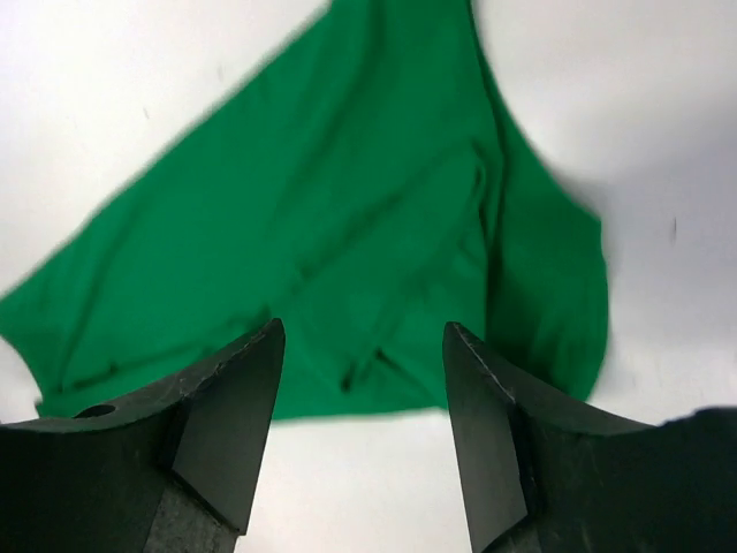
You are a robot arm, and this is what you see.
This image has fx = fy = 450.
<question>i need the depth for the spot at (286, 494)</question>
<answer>approx. 37.2 centimetres</answer>
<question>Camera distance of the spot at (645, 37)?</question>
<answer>approx. 19.0 centimetres</answer>
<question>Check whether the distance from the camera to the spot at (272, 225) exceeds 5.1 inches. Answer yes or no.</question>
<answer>yes</answer>
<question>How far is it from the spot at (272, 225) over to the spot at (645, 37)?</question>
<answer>approx. 22.3 centimetres</answer>
